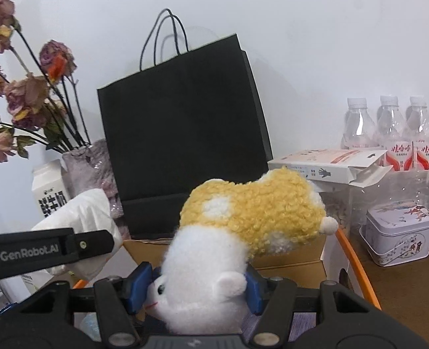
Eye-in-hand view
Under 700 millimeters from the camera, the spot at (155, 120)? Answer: yes
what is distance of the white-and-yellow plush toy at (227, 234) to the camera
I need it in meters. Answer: Somewhere near 0.130 meters.
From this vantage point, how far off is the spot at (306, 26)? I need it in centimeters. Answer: Somewhere near 34.2 centimeters.
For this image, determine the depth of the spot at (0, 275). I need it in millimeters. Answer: Close to 64 millimeters.
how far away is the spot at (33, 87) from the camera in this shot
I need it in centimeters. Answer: I'd estimate 29.5 centimeters.
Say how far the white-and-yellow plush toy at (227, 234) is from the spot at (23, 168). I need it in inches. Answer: Roughly 32.0 inches.
